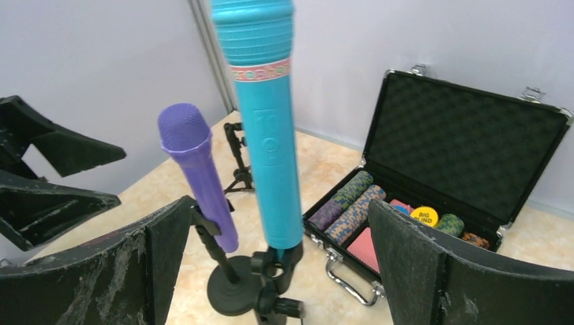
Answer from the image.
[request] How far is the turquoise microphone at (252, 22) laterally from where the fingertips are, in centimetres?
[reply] Just about 1.3 cm left.
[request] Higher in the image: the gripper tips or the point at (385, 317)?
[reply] In the image, the gripper tips appear higher than the point at (385, 317).
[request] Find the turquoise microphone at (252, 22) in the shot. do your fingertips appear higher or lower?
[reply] The fingertips are lower in the shot.
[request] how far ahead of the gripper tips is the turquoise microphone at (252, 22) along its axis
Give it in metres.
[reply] 0.066 m more.
